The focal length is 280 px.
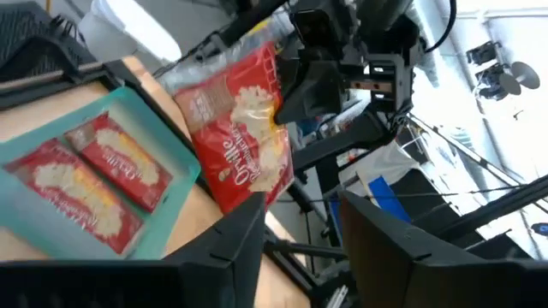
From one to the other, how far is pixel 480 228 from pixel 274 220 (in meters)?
0.52

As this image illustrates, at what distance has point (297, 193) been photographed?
3.410 feet

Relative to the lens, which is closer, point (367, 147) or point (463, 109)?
point (367, 147)

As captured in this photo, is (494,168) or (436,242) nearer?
(436,242)

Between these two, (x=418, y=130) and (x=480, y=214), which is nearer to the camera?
(x=480, y=214)

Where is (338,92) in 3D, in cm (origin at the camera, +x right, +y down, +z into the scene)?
(6.4, -6.6, 28.5)

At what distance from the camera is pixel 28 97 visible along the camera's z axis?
34.5 cm

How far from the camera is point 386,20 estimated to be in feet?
1.01

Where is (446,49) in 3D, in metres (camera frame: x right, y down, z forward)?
(2.230, -1.411, 3.600)

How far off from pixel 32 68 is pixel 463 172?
4.67 meters

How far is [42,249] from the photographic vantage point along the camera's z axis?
28.1cm

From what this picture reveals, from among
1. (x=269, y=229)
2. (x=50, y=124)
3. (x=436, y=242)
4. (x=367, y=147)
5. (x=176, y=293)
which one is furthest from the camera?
(x=269, y=229)

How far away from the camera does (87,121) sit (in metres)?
0.40

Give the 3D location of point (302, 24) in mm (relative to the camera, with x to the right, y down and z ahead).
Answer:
(28, -141, 295)

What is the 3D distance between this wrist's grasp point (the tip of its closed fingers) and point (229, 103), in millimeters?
139

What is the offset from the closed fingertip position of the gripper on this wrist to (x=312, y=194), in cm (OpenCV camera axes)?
(13.0, 13.0, 98.1)

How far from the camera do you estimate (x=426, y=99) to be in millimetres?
3979

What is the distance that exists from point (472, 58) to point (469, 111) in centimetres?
75.8

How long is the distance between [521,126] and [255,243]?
13.734 ft

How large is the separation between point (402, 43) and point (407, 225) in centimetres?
33.6

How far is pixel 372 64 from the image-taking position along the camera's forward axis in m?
0.27

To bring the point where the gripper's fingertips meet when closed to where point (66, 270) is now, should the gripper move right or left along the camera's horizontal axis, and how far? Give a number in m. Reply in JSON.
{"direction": "left", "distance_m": 0.037}

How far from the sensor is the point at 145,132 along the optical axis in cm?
50.1

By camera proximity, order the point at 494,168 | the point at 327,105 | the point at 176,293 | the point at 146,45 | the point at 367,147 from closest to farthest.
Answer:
the point at 176,293 → the point at 327,105 → the point at 367,147 → the point at 146,45 → the point at 494,168

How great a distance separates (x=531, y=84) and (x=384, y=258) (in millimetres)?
2604

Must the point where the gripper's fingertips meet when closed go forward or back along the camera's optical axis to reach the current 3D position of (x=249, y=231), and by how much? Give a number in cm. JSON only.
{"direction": "back", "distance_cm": 3.6}

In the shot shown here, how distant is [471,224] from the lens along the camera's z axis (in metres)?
0.64
